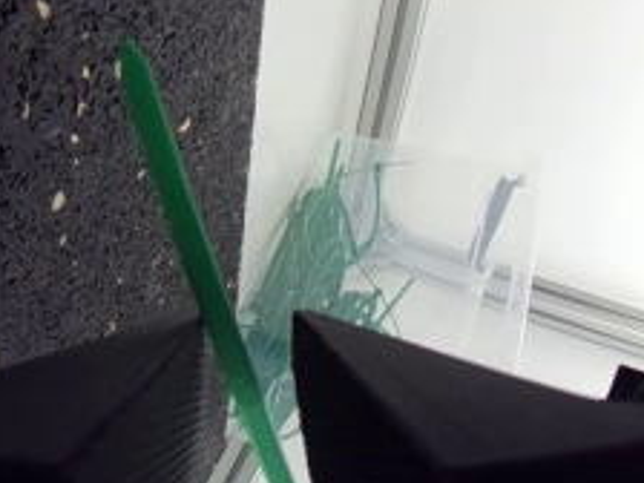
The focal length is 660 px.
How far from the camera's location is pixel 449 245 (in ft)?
1.485

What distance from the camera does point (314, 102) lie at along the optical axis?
0.430 meters

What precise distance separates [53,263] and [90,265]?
2.1 centimetres

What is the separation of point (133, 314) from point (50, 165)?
0.305ft

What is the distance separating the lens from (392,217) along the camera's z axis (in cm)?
47.6

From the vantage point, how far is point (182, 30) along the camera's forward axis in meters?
0.176

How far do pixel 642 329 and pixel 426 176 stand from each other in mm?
444

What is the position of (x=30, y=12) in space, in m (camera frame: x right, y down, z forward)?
(-0.055, -0.042, 0.109)

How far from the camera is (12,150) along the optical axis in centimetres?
12.1

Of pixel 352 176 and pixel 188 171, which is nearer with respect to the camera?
pixel 188 171

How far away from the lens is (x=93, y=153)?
6.08 inches

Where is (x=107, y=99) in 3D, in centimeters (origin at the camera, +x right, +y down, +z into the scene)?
(-5.2, -3.4, 15.1)

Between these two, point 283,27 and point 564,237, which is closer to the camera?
point 283,27

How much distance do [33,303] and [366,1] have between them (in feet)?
1.376

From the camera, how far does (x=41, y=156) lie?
0.434 feet

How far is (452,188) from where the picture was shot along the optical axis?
0.506 metres

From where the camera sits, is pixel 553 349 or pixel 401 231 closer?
pixel 401 231

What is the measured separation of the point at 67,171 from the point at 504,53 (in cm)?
55.6

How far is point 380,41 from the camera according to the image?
610 mm

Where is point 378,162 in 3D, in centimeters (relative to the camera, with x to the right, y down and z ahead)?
(4.5, -6.3, 52.2)

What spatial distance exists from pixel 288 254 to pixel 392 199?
0.324 ft

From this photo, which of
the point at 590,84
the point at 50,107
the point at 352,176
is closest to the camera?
the point at 50,107

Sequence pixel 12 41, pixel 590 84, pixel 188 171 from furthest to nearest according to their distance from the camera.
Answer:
pixel 590 84 > pixel 188 171 > pixel 12 41
